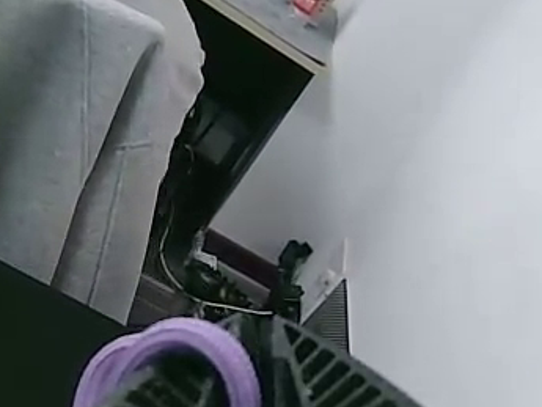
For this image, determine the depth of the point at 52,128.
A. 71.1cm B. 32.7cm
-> A
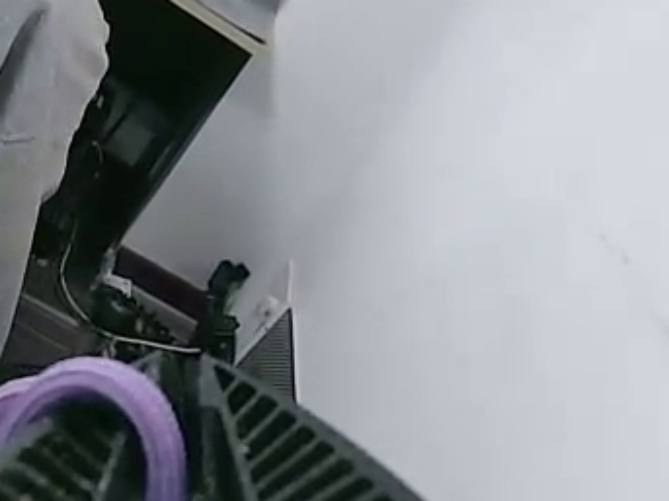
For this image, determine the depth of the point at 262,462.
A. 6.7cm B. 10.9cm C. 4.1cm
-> B
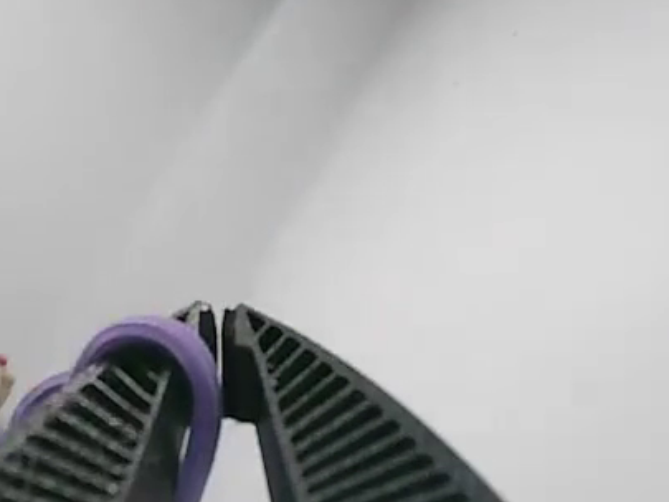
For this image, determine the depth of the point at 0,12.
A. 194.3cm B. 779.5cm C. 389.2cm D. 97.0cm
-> A
